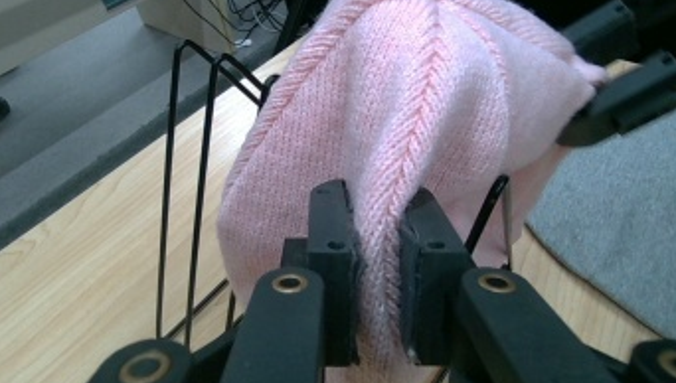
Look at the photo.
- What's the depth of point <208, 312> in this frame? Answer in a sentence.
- It's roughly 0.294 m from the lens.
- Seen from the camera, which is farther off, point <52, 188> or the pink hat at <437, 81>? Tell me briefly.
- Point <52, 188>, I'd say.
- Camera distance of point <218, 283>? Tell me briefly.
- Estimated at 0.308 m.
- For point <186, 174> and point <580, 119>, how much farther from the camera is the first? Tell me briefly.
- 0.232 m farther.
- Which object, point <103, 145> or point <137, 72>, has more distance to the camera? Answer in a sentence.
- It's point <137, 72>.
